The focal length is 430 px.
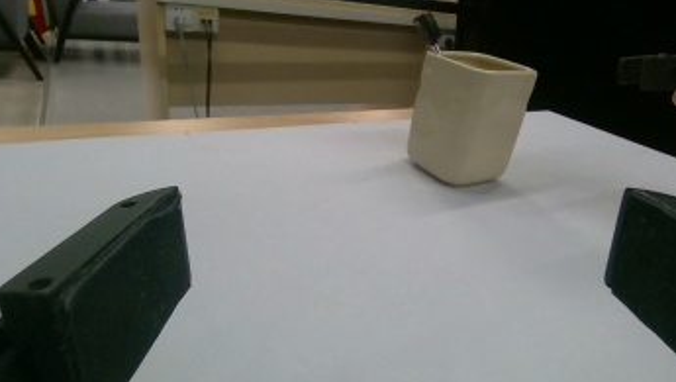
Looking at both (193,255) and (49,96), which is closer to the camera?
(193,255)

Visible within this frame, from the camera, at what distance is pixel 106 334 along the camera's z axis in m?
0.066

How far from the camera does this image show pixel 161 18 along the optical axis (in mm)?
1433

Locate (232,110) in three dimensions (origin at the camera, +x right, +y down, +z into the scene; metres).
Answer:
(-0.412, -0.315, 1.684)

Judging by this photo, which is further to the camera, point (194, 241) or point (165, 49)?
point (165, 49)

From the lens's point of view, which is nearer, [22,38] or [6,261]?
[6,261]

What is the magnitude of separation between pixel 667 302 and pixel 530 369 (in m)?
0.152

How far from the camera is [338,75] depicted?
181.5cm

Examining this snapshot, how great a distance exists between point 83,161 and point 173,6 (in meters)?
1.281

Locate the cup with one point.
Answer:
(469, 116)

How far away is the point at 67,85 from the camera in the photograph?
2.726 metres

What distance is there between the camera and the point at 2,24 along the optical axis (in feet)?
8.533

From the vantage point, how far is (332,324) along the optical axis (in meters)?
0.220

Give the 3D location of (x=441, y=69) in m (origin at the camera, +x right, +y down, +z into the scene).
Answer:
(0.091, -0.106, 0.369)

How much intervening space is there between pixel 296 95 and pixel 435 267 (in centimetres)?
158.4

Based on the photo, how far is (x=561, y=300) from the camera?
0.260 m

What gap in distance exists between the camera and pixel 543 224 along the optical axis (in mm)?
350

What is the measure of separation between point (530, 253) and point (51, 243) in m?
0.310
